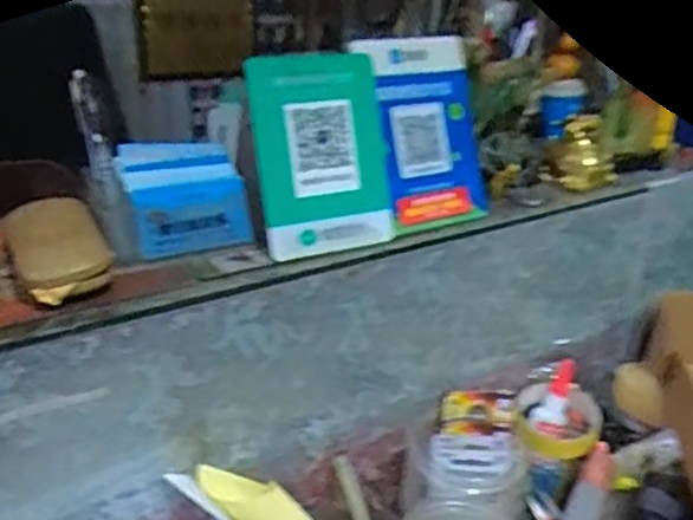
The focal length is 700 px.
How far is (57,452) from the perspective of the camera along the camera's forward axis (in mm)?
500

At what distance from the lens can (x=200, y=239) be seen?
1.910 ft

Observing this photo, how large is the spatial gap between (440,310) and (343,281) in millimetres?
112

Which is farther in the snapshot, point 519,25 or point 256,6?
point 256,6

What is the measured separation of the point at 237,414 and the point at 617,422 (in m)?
0.421

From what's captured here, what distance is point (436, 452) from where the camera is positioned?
1.874 feet

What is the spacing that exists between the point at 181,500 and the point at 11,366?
183mm

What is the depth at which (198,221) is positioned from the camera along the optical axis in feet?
1.930

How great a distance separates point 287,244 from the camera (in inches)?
22.57

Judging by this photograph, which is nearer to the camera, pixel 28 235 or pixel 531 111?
pixel 28 235

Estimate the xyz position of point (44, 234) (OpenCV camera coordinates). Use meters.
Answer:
(-0.224, -0.019, 0.521)

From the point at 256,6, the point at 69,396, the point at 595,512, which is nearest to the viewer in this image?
the point at 69,396

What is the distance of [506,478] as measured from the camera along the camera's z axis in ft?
1.884

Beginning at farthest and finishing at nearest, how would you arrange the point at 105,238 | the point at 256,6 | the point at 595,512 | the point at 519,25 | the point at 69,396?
the point at 256,6
the point at 519,25
the point at 595,512
the point at 105,238
the point at 69,396

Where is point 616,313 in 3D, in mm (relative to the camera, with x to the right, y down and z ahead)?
(318, 63, 829)

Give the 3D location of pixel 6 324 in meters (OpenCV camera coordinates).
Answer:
(-0.236, 0.045, 0.490)

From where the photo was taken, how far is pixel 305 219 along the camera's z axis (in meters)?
0.588

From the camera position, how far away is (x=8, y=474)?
48.5 cm

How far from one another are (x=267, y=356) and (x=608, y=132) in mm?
490

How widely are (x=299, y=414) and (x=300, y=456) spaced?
0.043 m

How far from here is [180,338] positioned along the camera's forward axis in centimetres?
52.0

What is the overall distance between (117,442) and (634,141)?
2.111 ft

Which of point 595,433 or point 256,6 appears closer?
point 595,433
